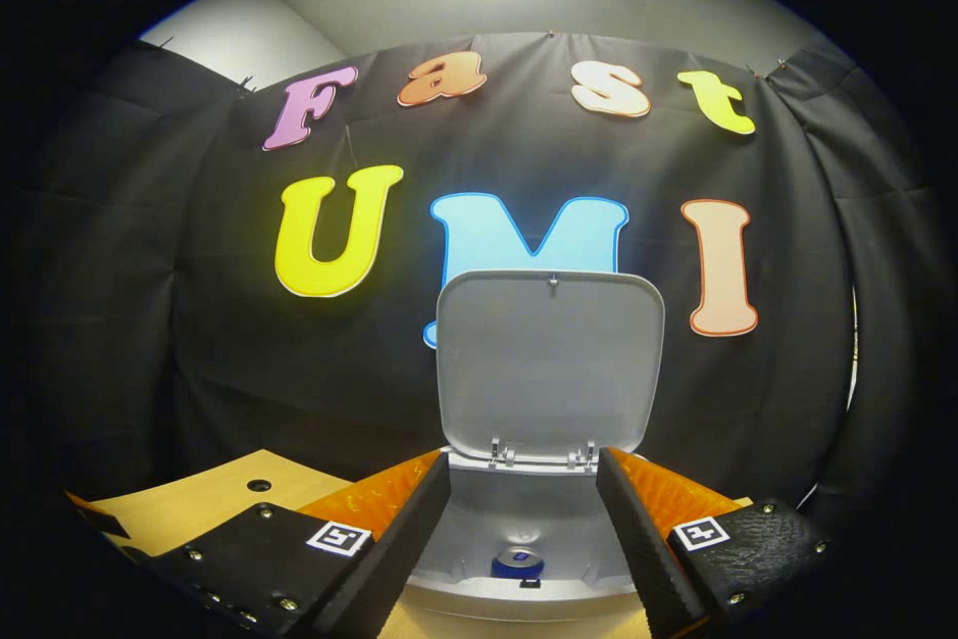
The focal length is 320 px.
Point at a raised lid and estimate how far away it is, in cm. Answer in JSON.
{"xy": [551, 362], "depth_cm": 27.0}
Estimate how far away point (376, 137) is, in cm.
53.2
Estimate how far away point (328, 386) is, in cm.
52.7
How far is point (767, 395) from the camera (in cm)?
52.3
